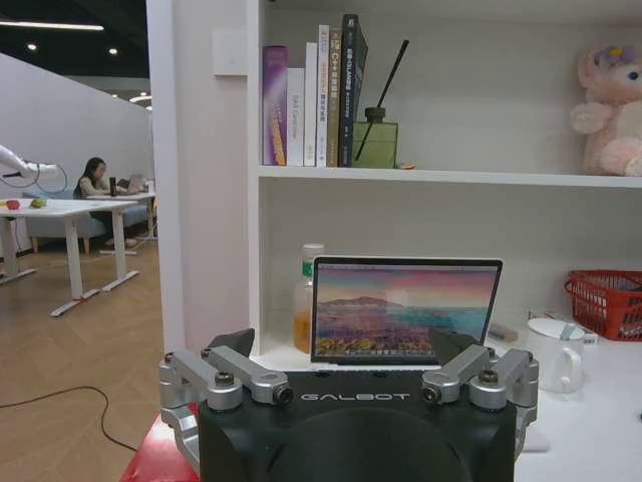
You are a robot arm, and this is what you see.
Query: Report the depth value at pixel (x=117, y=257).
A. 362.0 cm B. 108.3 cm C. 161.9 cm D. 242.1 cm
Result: A. 362.0 cm
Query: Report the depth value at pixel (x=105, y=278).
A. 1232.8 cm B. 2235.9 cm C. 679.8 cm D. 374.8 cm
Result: D. 374.8 cm
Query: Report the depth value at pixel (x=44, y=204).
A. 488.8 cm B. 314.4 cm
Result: B. 314.4 cm
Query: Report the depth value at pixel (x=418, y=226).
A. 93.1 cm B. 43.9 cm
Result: A. 93.1 cm
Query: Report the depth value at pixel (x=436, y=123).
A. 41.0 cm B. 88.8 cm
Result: B. 88.8 cm
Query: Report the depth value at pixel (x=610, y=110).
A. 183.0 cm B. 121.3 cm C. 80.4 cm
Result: C. 80.4 cm
